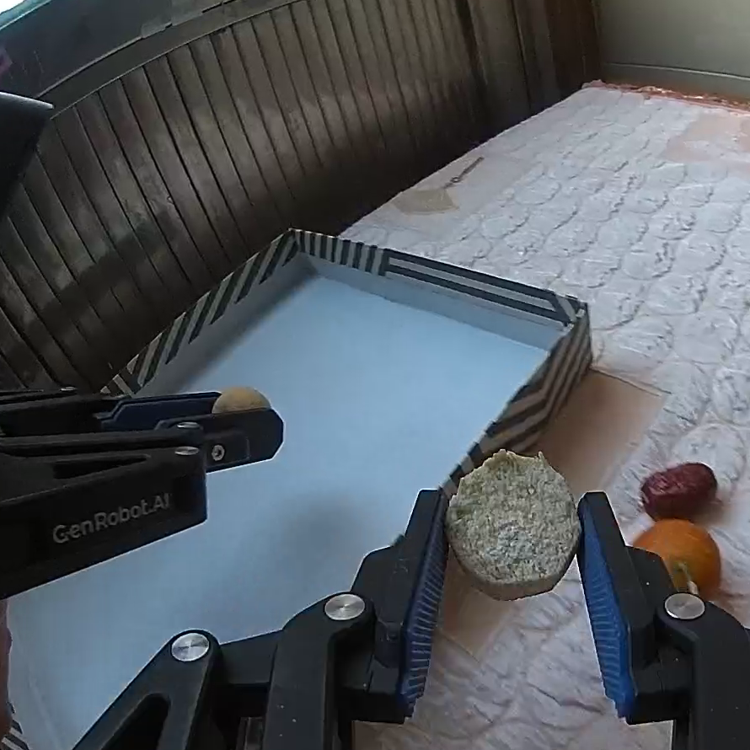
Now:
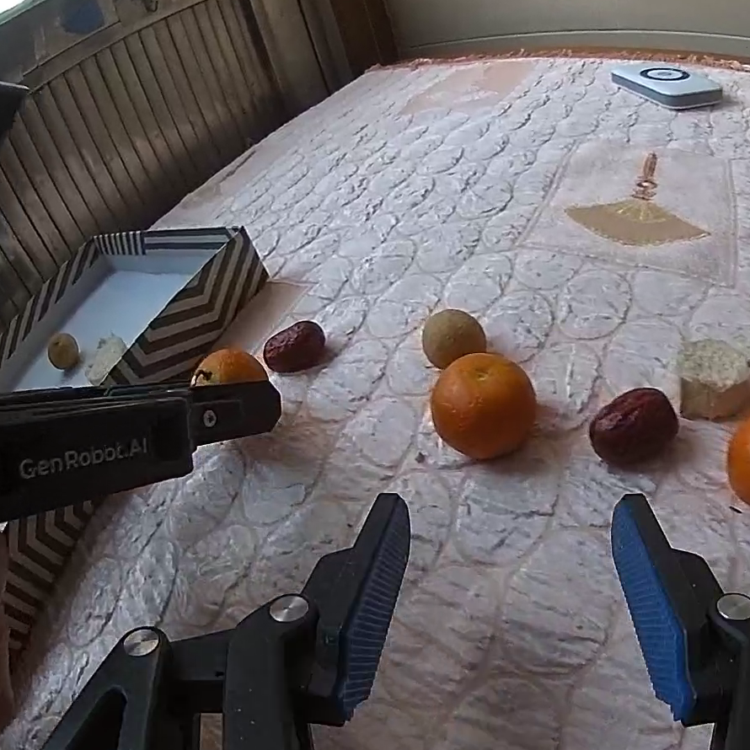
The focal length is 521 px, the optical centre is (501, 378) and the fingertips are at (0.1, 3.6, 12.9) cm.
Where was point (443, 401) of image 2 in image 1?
out of view
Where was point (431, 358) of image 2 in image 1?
out of view
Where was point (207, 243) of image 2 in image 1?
[509, 299]
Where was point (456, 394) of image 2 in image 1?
out of view
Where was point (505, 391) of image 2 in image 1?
out of view
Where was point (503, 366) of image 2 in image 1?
out of view
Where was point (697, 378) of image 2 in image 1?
out of view
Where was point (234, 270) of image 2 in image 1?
[571, 361]
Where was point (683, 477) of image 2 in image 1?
out of view
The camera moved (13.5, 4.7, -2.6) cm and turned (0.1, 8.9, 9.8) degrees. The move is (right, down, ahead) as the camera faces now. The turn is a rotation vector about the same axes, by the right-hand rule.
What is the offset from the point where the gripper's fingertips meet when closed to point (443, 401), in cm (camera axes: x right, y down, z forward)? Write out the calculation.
Same point in image 1: out of view, so can't triangulate
Estimated depth ~ 16.2 cm
Right of the camera = (x - centre x) * depth / focal length = (443 - 501) * 16.2 / 521 = -1.8 cm
Down from the camera = (y - centre y) * depth / focal length = (401 - 378) * 16.2 / 521 = 0.7 cm
Offset = (right, down, depth) - fingertips = (-1.8, 0.7, 16.2) - (0.1, 3.6, 12.9) = (-1.9, -2.9, 3.3) cm
Would closing now pinch that exact spot? no
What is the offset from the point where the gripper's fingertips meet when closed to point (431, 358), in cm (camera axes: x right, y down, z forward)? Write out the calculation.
Same point in image 1: out of view, so can't triangulate
Estimated depth ~ 19.5 cm
Right of the camera = (x - centre x) * depth / focal length = (431 - 501) * 19.5 / 521 = -2.6 cm
Down from the camera = (y - centre y) * depth / focal length = (358 - 378) * 19.5 / 521 = -0.7 cm
Offset = (right, down, depth) - fingertips = (-2.6, -0.7, 19.5) - (0.1, 3.6, 12.9) = (-2.7, -4.3, 6.6) cm
Would closing now pinch that exact spot? no
